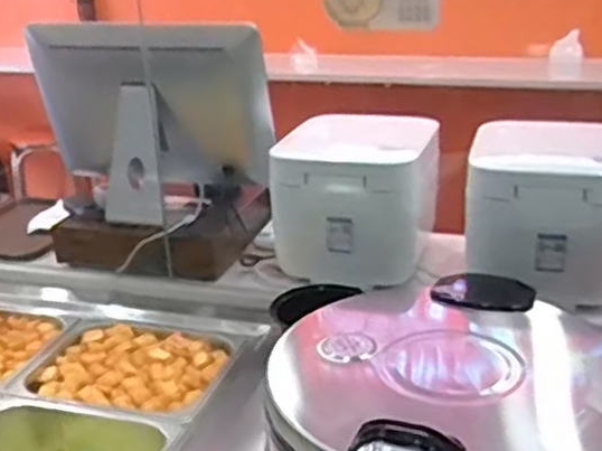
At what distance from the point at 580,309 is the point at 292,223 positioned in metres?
0.528

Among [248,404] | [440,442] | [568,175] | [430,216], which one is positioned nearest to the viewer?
[440,442]

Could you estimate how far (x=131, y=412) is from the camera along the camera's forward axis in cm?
123.3

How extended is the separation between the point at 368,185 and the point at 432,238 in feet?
1.145

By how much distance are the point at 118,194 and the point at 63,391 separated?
17.84 inches

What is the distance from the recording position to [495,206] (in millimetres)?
1428

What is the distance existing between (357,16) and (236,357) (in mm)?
589

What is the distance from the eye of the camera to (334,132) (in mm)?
1711

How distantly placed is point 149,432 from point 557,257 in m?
0.725

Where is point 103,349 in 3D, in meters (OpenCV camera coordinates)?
(-0.344, 0.216, 1.438)

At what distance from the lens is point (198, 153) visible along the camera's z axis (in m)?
1.678

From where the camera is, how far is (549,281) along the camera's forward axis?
143.2 centimetres

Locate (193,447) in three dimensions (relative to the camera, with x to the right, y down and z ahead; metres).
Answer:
(-0.152, 0.312, 1.156)

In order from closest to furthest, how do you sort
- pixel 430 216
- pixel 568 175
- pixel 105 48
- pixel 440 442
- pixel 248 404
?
pixel 440 442, pixel 248 404, pixel 568 175, pixel 105 48, pixel 430 216

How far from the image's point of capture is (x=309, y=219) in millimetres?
1523

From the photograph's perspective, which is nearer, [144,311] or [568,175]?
[568,175]

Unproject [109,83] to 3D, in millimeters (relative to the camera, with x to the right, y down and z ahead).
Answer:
(-365, -270, 1602)

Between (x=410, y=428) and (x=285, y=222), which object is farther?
(x=285, y=222)

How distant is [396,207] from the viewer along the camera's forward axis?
1477 millimetres

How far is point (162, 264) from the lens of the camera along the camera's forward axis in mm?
1642

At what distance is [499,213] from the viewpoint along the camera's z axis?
1.430 m

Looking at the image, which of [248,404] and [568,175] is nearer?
[248,404]

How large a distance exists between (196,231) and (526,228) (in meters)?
0.672
